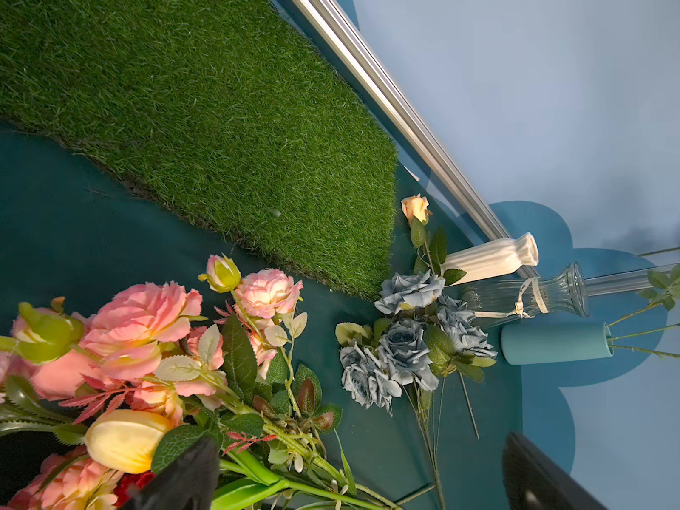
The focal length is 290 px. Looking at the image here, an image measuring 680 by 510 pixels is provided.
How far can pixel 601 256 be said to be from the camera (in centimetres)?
66.3

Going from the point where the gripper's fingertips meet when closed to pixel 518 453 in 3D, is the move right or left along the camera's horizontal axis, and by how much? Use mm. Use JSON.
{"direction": "right", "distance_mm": 47}

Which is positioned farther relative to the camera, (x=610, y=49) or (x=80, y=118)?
(x=610, y=49)

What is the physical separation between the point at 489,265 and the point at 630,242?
0.43 m

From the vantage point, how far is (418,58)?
1.439ft

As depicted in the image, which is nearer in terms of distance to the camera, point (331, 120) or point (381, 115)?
point (331, 120)

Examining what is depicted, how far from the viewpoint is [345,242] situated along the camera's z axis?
40.8 cm

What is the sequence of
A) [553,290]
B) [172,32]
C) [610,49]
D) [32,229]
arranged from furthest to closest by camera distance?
[553,290] > [610,49] > [172,32] > [32,229]

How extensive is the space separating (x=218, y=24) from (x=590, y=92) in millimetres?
505

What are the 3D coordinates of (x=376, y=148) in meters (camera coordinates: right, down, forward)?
(0.064, -0.166, 0.496)

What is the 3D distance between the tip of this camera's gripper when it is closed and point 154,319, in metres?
0.15

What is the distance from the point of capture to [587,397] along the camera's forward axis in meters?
0.65

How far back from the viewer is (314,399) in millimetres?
298

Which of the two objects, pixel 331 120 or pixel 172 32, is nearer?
pixel 172 32

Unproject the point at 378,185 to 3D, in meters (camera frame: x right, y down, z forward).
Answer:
(0.066, -0.106, 0.482)

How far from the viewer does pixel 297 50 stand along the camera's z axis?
1.388ft

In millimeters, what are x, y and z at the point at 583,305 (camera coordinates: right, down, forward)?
(426, 82, 464)

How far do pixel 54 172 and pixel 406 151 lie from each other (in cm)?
46.6

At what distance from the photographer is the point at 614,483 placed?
55.4 centimetres

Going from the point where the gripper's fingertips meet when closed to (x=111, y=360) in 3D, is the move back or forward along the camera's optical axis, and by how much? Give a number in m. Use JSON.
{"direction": "forward", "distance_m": 0.075}

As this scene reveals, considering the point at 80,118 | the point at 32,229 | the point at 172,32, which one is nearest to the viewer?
the point at 32,229

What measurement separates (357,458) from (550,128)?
1.840 ft

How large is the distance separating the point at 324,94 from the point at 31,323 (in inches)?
15.69

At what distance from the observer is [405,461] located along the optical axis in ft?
1.32

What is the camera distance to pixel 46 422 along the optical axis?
0.581ft

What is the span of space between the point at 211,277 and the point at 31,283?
11.5cm

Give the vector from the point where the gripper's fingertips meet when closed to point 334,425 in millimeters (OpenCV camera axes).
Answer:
(-12, 119, 214)
